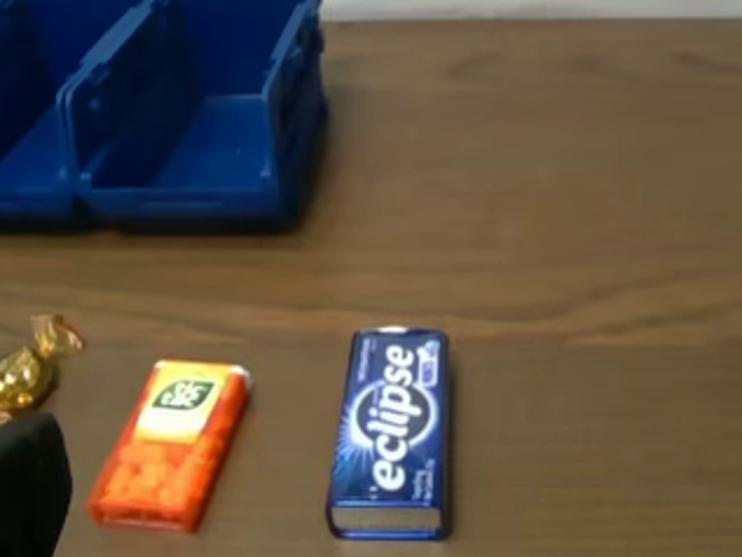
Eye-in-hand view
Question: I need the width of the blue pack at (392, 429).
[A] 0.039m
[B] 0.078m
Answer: [A] 0.039m

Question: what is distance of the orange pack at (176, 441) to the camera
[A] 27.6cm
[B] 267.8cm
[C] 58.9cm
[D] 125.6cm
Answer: [A] 27.6cm

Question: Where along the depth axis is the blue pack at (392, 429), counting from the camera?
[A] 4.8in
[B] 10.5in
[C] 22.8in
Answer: [B] 10.5in

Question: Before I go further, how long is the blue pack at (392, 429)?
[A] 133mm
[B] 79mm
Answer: [B] 79mm

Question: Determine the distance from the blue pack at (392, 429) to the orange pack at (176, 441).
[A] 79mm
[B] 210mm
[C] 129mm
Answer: [A] 79mm

